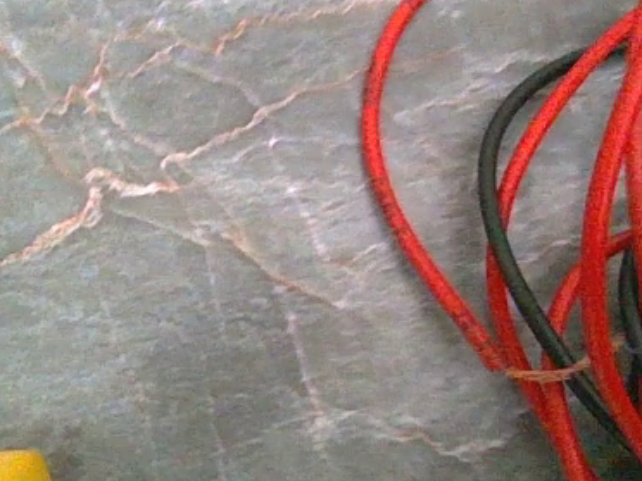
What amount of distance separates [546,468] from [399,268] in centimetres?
4.3

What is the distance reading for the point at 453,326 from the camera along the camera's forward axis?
11.8 cm

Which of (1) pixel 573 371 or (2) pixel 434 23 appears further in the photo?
(2) pixel 434 23

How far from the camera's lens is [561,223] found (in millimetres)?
123

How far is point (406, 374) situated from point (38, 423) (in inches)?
2.31

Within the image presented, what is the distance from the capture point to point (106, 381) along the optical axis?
0.358ft

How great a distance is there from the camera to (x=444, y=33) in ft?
0.408

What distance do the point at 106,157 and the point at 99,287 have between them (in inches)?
0.84

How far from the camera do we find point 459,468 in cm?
11.4

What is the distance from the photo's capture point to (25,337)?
109mm

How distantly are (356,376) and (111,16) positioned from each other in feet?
0.242

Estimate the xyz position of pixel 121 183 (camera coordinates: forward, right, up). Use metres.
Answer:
(0.113, -0.032, 0.009)

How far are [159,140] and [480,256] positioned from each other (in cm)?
5.9

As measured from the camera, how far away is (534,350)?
11.9 centimetres

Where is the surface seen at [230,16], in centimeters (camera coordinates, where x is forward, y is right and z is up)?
(12.0, -1.6, 3.9)

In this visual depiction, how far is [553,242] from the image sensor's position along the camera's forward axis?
12.2cm

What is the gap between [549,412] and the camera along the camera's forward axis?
0.358 feet

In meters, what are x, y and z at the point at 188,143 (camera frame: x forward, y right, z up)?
(0.116, -0.022, 0.016)
